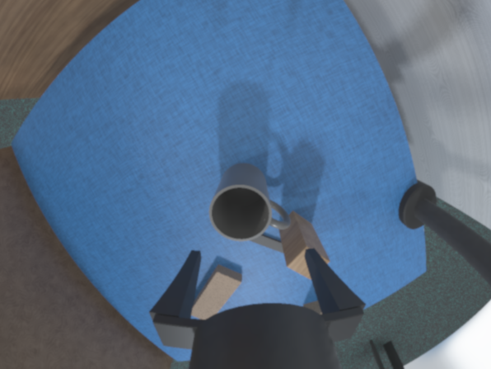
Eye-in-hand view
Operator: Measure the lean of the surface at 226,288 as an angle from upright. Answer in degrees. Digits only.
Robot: 90
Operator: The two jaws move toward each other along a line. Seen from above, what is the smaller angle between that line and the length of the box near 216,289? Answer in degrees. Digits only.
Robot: 62
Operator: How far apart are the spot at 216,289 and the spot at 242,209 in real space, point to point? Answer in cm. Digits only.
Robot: 17.2
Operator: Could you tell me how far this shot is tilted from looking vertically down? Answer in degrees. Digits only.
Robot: 18
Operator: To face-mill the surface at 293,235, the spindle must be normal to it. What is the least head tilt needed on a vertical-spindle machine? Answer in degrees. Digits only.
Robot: 90
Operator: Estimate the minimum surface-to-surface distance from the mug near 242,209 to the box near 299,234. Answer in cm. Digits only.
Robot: 1.8
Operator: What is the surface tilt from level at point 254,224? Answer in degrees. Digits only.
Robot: 90
